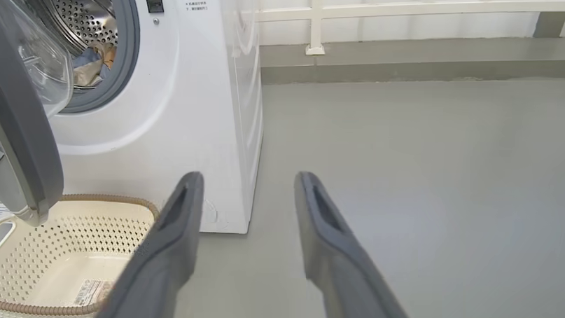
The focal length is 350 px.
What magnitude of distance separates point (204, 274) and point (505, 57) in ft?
3.923

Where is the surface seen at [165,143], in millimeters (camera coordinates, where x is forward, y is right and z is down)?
(529, -184, -23)

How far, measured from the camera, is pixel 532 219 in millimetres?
703

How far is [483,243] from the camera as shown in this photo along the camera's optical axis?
2.171ft

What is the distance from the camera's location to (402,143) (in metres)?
0.916

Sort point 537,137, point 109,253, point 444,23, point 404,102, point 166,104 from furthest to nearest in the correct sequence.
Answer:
point 444,23 → point 404,102 → point 537,137 → point 109,253 → point 166,104

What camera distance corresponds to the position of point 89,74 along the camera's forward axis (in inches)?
23.33

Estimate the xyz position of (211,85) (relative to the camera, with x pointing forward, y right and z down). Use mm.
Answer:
(463, -97, -102)

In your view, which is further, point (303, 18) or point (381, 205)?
point (303, 18)

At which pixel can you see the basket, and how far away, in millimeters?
(71, 253), 628 millimeters

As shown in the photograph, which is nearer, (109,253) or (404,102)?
(109,253)

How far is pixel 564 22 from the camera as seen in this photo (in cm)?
126.8

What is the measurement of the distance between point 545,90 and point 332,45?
67.9cm

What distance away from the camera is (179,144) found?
530mm

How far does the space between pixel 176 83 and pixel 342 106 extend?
0.705 m

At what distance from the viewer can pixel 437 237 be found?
2.205ft

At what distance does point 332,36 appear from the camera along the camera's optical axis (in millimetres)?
1318

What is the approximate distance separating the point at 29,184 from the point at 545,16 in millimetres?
1609
